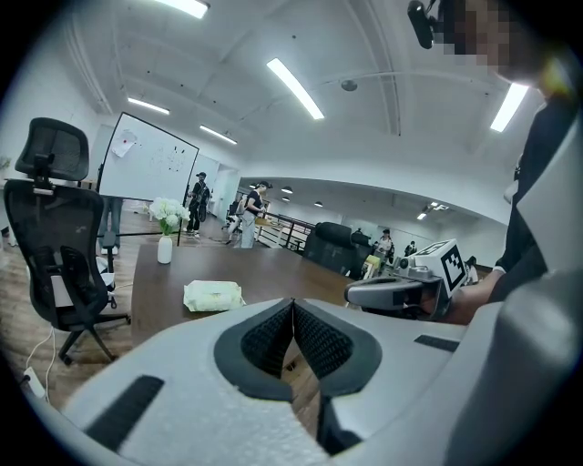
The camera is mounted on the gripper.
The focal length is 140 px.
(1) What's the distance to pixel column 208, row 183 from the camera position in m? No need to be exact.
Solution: about 4.7 metres
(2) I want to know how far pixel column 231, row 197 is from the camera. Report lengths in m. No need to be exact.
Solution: about 5.0 metres
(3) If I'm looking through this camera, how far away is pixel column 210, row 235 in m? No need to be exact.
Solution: about 3.7 metres
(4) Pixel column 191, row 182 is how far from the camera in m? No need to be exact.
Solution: about 4.2 metres
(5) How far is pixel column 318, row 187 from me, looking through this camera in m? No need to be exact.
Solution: about 4.7 metres
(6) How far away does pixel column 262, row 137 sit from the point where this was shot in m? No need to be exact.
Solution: about 4.5 metres
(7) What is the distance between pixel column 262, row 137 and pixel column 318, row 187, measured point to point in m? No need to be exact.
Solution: about 2.8 metres
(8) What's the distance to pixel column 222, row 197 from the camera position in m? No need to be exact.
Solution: about 5.2 metres
